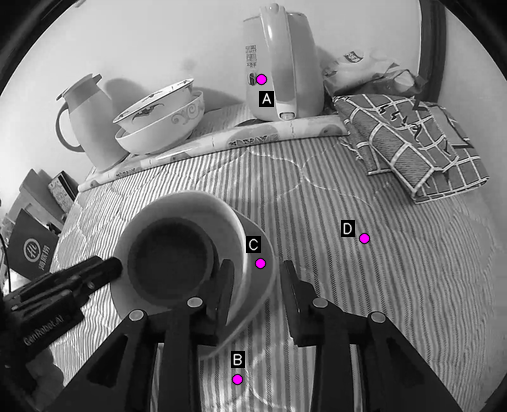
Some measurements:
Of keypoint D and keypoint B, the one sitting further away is keypoint D.
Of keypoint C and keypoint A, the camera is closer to keypoint C.
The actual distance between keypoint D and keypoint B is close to 18.8 centimetres.
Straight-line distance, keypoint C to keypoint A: 27.1 centimetres.
